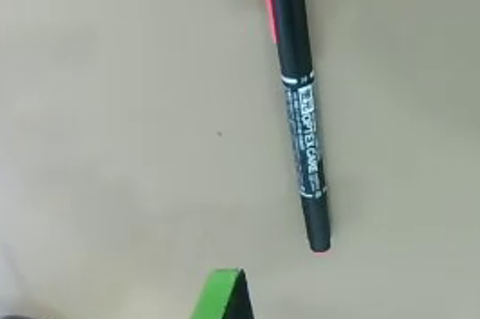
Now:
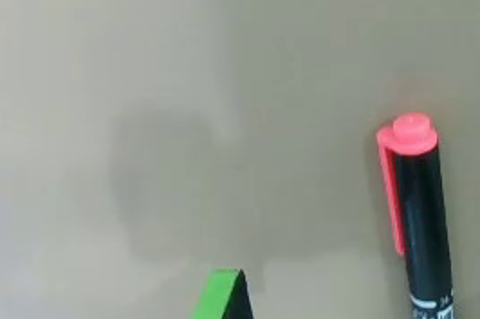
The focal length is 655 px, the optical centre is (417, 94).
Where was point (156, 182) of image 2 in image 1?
out of view
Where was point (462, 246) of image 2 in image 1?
[321, 39]
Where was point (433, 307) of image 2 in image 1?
[295, 83]
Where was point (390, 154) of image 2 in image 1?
out of view
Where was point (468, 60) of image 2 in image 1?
out of view
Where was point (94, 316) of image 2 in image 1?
[58, 84]
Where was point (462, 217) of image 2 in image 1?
[321, 16]
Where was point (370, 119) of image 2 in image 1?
out of view
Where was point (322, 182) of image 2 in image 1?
out of view
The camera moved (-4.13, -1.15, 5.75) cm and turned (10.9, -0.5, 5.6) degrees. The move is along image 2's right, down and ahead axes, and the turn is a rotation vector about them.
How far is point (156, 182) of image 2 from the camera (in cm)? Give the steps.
Match in image 1: out of view, so can't triangulate
Depth ≈ 15.0 cm
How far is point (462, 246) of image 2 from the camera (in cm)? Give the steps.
Match in image 1: (321, 39)
Lens distortion: small
Without the rotation = (321, 39) rotated by (-10.9, 0.5, -5.6) degrees = (328, 173)
Disparity in x = 328 − 462 = -134 px
Pixels from centre = 328 − 417 = -89 px
Depth = (focal length × move right − pixels from centre × move ahead) ÷ disparity = (655 × (-4.13) − (-89) × 5.75) ÷ (-134) = (-2705.15 − (-511.75)) ÷ (-134) = -2193.4 ÷ (-134) = 16.4 cm
